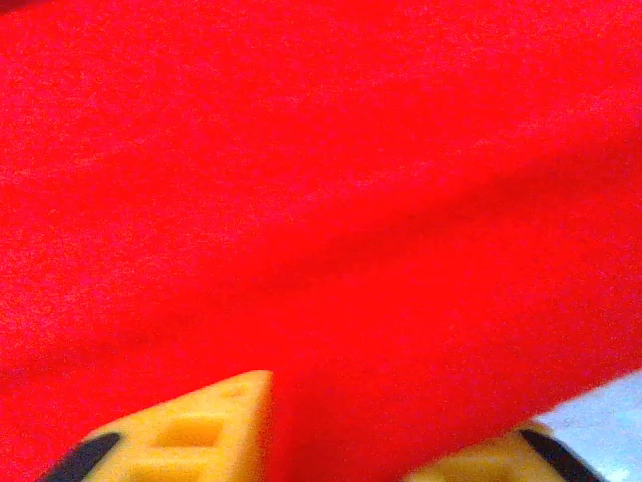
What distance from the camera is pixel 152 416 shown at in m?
0.068

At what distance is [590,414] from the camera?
0.161 m

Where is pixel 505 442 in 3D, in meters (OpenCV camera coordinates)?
(0.029, 0.031, 0.060)

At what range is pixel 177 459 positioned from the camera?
0.058 meters

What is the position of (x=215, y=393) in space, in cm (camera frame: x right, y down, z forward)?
(-2.0, 3.0, 7.7)

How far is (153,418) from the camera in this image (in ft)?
0.222

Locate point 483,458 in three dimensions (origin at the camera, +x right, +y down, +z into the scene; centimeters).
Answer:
(2.5, 3.2, 5.7)

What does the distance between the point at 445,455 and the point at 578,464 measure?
0.018 metres

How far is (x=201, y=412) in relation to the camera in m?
0.070

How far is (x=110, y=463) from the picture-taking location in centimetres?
5.6

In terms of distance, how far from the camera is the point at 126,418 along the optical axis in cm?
6.8

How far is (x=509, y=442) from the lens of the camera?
60mm

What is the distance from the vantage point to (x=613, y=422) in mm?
159
